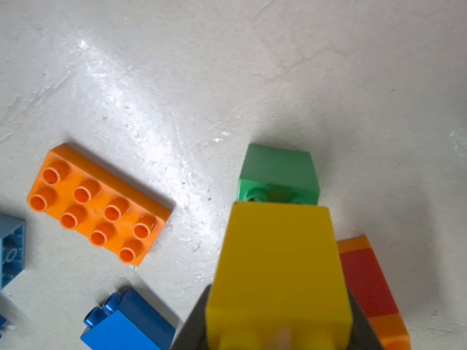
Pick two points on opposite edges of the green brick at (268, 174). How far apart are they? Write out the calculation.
Actual size ≈ 3.3 cm
Opposite edges: (241, 172), (317, 179)
Size in pixels = √((317 − 241)² + (179 − 172)²) = 76 px
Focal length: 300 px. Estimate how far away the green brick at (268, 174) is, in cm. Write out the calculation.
Depth = focal length × actual size ÷ size in pixels = 300 × 3.3 ÷ 76 = 13.0 cm
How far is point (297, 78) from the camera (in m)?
0.14
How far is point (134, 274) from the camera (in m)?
0.17
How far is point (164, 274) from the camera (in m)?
0.17
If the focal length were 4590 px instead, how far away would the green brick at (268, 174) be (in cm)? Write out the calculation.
Depth = focal length × actual size ÷ size in pixels = 4590 × 3.3 ÷ 76 = 199.3 cm
